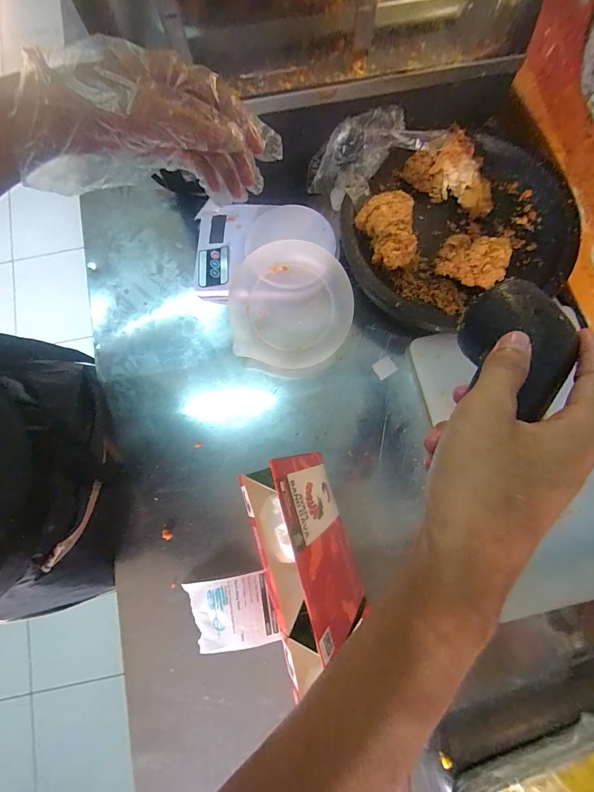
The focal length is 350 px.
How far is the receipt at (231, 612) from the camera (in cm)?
41.8
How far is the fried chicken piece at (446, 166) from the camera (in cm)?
47.1
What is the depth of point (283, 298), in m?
0.444
